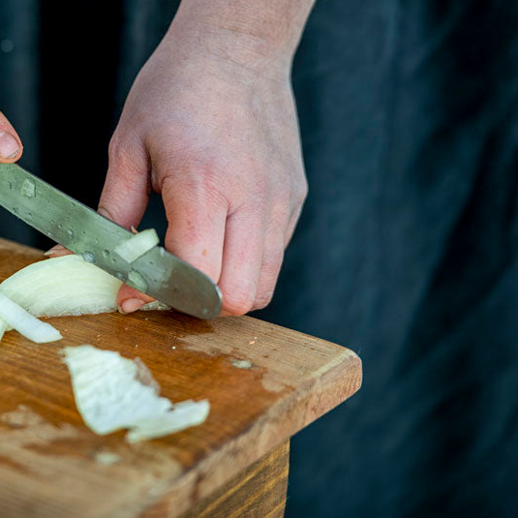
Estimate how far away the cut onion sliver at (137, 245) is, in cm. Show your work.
Edge pixels: (118, 255), (155, 230)
Actual size ≈ 2.0 cm
Size in the image = sqrt((155 - 118)^2 + (255 - 230)^2) = 45 px
Focal length ≈ 2270 px
Distance from the camera = focal length * actual size / size in the image = 2270 * 2.0 / 45 = 100.9 cm
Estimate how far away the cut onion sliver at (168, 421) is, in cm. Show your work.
Edge pixels: (126, 436), (210, 406)
Actual size ≈ 3.7 cm
Size in the image = sqrt((210 - 126)^2 + (436 - 406)^2) = 89 px
Distance from the camera = focal length * actual size / size in the image = 2270 * 3.7 / 89 = 94.4 cm
